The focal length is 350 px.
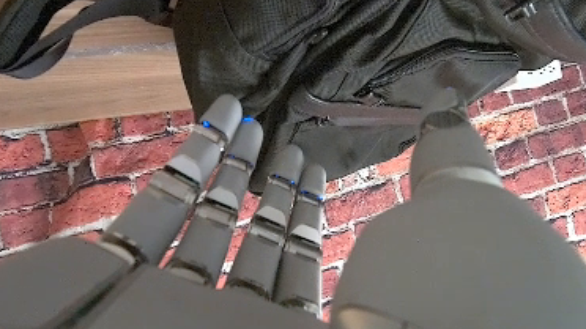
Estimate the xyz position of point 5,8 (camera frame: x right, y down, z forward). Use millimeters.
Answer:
(-218, -108, 278)

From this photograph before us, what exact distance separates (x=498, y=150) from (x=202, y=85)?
2.822ft

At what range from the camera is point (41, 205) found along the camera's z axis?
66.5cm

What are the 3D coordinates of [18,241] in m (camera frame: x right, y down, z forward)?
(-0.519, 0.136, 0.645)

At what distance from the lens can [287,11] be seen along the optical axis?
0.227 m

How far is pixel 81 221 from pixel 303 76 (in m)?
0.552

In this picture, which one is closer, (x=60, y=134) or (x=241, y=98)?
(x=241, y=98)

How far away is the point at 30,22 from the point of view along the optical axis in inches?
11.56

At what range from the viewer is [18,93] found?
0.514 metres

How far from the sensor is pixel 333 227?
0.763 meters

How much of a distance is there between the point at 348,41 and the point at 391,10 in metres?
0.031

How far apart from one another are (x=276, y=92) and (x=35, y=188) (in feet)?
2.037

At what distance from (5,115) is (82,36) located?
29.4 cm

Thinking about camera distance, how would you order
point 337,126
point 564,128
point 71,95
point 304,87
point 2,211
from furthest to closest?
1. point 564,128
2. point 2,211
3. point 71,95
4. point 337,126
5. point 304,87

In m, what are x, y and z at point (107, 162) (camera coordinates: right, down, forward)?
(-0.341, 0.000, 0.645)

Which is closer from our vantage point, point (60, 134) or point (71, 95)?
point (71, 95)

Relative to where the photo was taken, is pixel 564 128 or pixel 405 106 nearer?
pixel 405 106

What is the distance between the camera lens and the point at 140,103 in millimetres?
631

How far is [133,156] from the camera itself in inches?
26.06

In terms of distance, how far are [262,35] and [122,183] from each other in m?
0.510

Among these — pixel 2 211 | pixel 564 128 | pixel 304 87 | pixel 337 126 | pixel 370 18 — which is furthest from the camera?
pixel 564 128

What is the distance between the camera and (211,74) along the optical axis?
278 mm

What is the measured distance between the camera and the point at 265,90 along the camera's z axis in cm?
28.4
